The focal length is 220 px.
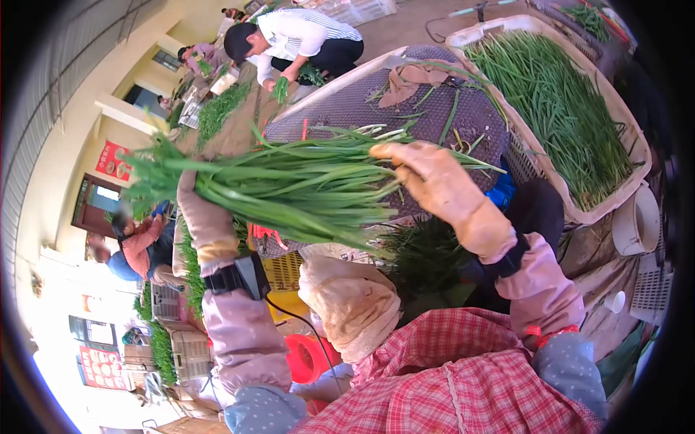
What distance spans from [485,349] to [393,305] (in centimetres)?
23.0

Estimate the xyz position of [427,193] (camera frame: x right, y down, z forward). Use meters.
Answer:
(0.102, -0.022, 0.249)

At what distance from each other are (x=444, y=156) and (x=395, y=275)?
60.4 cm

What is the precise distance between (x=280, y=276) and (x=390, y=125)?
2.052 ft

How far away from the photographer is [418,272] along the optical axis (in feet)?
2.26

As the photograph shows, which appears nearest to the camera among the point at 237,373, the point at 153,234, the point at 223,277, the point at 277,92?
the point at 237,373

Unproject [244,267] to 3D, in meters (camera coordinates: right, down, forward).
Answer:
(-0.128, 0.075, 0.273)

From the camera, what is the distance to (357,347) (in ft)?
1.27

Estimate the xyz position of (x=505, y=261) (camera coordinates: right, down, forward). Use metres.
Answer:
(0.194, 0.058, 0.205)

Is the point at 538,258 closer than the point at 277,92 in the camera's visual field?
Yes

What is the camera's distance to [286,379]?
0.787ft

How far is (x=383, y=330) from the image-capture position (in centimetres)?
40.0

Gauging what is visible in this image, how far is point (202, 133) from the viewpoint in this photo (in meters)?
2.20

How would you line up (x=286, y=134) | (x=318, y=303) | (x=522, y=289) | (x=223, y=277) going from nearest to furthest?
(x=522, y=289) < (x=223, y=277) < (x=318, y=303) < (x=286, y=134)

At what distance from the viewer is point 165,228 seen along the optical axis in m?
1.51

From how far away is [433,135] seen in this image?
1.442 ft

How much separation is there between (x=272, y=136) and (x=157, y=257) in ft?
5.39

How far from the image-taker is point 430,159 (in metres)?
0.24

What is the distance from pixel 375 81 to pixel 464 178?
0.47 metres

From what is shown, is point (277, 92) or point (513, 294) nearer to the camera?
point (513, 294)

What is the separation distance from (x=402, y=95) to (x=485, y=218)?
42.8cm

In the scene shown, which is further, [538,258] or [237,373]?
[237,373]

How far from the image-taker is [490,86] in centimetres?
39.1
